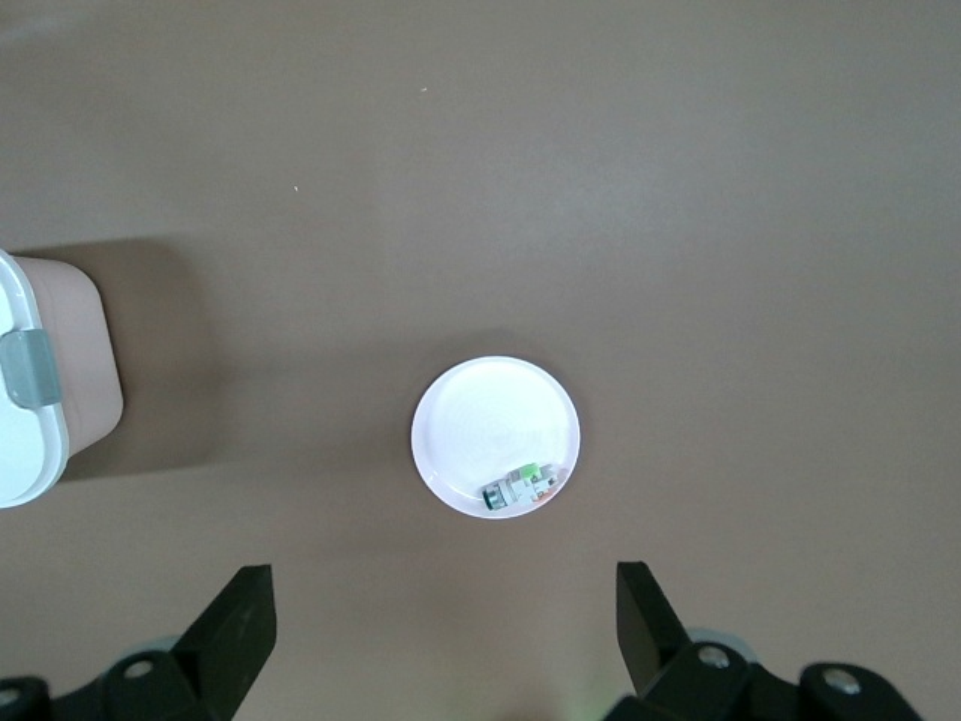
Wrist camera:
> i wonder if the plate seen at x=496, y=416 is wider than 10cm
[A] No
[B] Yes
B
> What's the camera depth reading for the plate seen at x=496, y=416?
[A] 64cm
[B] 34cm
A
